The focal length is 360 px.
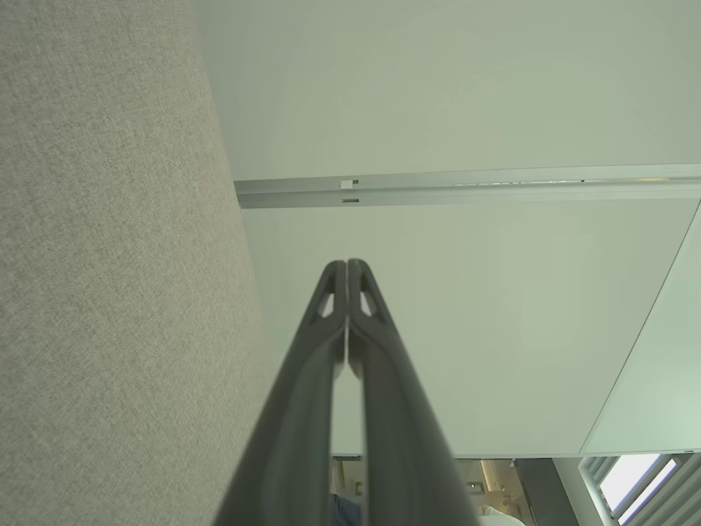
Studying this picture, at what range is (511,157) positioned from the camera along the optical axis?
0.667 metres

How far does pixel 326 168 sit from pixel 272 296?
367mm

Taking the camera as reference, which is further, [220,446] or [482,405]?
[482,405]

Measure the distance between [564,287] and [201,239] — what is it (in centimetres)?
79.6

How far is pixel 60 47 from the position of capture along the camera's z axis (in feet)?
0.512

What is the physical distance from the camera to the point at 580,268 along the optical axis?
77.7cm

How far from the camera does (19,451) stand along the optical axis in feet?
0.459

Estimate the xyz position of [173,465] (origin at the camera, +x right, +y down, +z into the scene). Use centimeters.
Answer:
(-12.5, 14.5, 25.2)

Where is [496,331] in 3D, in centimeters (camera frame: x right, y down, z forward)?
(36.3, 16.6, 89.6)

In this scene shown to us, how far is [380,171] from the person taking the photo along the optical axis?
703 mm

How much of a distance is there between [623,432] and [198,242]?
1.324 metres

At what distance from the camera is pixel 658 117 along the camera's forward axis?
611 millimetres

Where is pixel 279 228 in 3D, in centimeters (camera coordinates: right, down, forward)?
(-15.5, -8.1, 79.9)

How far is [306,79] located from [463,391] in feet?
2.916

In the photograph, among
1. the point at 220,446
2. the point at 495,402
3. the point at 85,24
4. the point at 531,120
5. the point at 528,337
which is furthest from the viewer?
the point at 495,402

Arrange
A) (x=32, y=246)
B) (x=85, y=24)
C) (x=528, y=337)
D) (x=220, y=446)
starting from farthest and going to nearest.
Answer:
(x=528, y=337) → (x=220, y=446) → (x=85, y=24) → (x=32, y=246)

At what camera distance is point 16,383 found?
0.139m

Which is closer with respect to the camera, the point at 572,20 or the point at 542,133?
the point at 572,20

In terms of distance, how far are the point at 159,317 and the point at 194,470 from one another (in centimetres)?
13.6

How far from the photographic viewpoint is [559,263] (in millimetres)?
776

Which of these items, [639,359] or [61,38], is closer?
[61,38]

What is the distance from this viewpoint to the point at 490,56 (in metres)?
0.578

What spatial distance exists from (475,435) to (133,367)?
1.151 m
